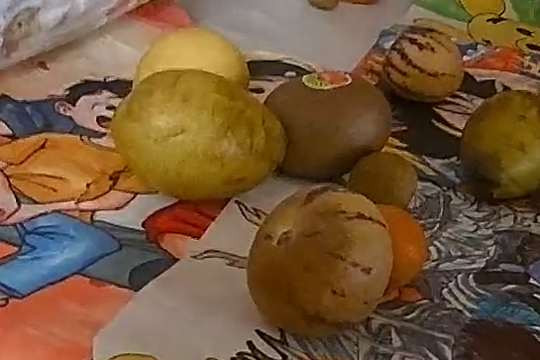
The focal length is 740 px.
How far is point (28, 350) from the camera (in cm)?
20.2
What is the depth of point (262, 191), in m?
0.321
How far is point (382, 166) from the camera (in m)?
0.322
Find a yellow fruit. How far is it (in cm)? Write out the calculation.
Position in the image: (185, 49)
Endpoints: (146, 53), (244, 58)
Size in pixels = √((244 - 146)² + (58 - 53)²) = 98 px
Actual size ≈ 4.7 cm
Depth = focal length × actual size / size in pixels = 740 × 4.7 / 98 = 35.5 cm
